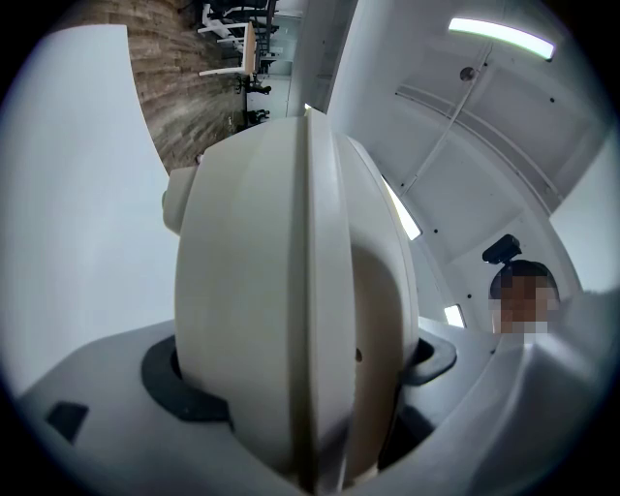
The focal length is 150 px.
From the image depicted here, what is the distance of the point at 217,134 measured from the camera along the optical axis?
2234mm

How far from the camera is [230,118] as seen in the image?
2883 mm

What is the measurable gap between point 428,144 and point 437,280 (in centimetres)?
208.3

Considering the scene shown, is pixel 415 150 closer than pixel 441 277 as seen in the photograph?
No

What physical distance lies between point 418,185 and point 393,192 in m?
0.661

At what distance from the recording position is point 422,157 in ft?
5.949

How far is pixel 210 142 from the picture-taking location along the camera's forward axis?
6.467 feet

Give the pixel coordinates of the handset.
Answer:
(291, 281)

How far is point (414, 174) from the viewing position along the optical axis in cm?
203.4

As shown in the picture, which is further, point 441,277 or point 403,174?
point 403,174

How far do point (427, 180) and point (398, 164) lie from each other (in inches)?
27.74

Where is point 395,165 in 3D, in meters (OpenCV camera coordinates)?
(1.642, -1.497, 2.350)

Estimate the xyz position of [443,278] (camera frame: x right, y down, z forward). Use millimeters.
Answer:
(1885, 489, 1609)

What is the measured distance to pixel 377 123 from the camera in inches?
89.87

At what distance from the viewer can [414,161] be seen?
198.2 cm

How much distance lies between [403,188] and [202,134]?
3459 mm

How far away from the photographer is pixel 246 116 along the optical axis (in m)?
4.589

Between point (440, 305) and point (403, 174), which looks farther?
point (403, 174)
